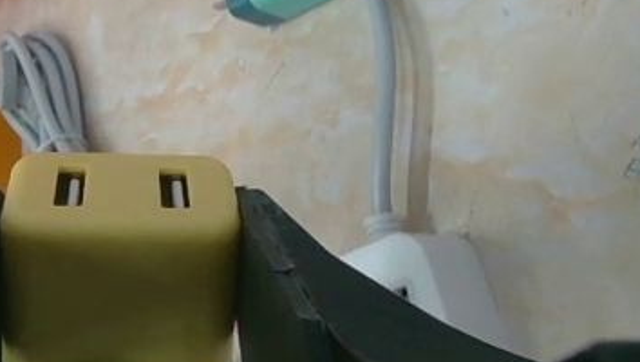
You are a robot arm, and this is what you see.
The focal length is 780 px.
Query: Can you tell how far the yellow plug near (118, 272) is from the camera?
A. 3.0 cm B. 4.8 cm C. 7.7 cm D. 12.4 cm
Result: D
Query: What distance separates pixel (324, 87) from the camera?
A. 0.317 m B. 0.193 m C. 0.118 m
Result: A
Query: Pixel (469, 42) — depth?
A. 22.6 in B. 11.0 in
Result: B
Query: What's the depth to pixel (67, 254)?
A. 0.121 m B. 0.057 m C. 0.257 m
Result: A
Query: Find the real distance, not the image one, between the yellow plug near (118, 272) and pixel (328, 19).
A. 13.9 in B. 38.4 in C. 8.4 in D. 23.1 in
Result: C
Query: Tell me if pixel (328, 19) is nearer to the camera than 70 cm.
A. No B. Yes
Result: B
